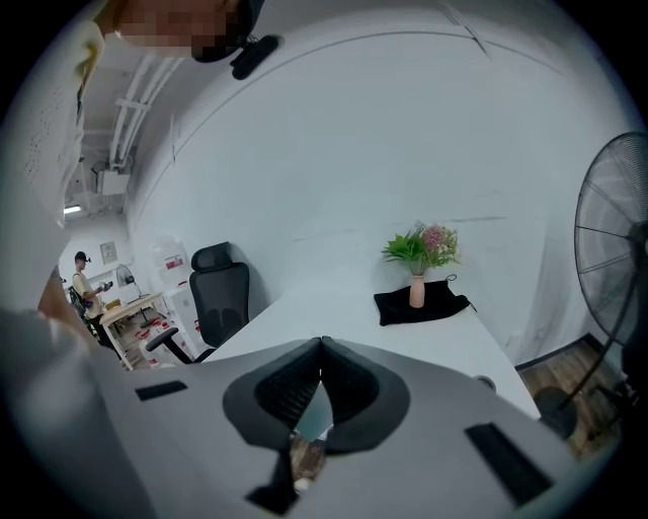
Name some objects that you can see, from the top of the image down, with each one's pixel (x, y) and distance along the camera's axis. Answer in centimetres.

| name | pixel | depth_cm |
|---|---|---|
| green plant with pink flowers | [423, 247] | 45.0 |
| black office chair | [219, 285] | 87.6 |
| pink vase | [417, 291] | 51.0 |
| black cloth bag | [394, 307] | 52.4 |

